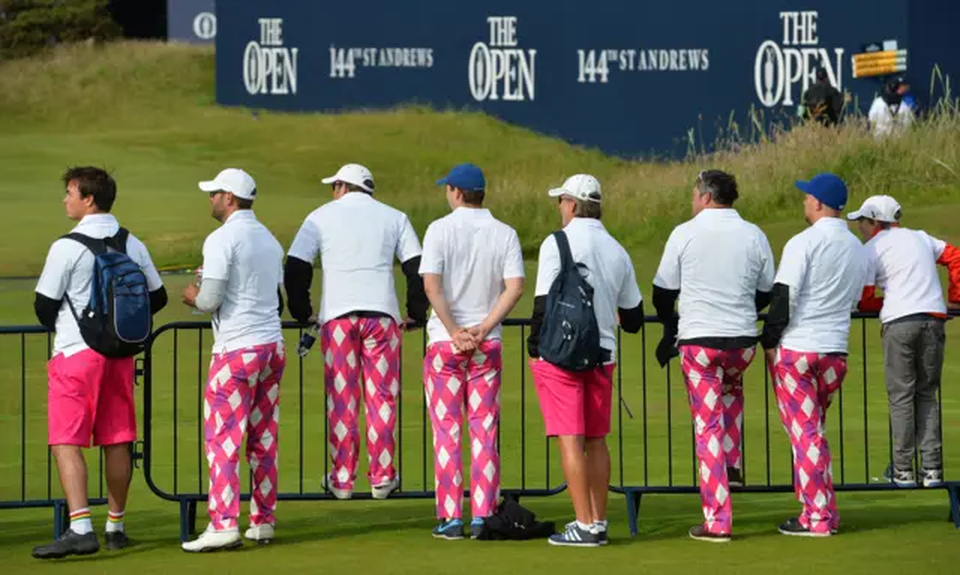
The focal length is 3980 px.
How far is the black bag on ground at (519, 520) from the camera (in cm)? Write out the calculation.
Edge pixels: (478, 526), (554, 526)
Actual size ≈ 37.6 cm
Apparent size = 554 − 478 = 76 px
Depth = focal length × actual size ÷ apparent size = 3980 × 37.6 ÷ 76 = 1969.1 cm
